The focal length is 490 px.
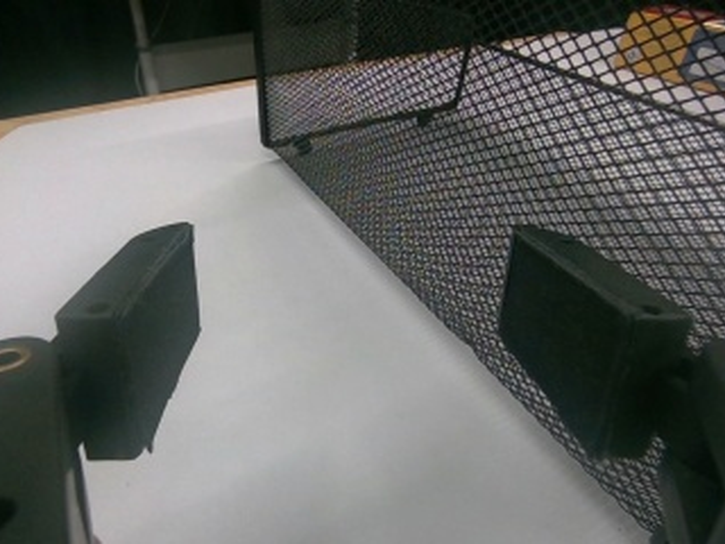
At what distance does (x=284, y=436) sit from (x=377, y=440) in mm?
34

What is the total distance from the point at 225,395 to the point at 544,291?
0.135 meters

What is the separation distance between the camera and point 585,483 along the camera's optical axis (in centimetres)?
17.1

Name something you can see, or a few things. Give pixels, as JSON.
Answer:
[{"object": "mesh basket", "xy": [574, 148]}]

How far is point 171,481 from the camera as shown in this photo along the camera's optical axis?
16.0 centimetres

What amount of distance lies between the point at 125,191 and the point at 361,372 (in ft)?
0.684

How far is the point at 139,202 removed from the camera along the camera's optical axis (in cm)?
29.7

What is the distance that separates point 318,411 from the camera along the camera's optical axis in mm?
186

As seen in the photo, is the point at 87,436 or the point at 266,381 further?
the point at 266,381

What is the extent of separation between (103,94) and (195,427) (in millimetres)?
1604

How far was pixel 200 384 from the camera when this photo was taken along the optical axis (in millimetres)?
192

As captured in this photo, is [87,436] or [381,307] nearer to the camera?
[87,436]

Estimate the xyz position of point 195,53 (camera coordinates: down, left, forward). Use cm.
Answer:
(-70.9, 54.1, 154.6)

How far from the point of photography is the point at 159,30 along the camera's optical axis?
4.856 feet

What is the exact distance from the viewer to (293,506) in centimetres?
15.7

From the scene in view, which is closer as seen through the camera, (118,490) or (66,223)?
(118,490)

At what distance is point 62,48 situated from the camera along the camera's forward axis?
4.299ft

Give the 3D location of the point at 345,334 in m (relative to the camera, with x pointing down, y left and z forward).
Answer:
(0.028, 0.008, 0.219)
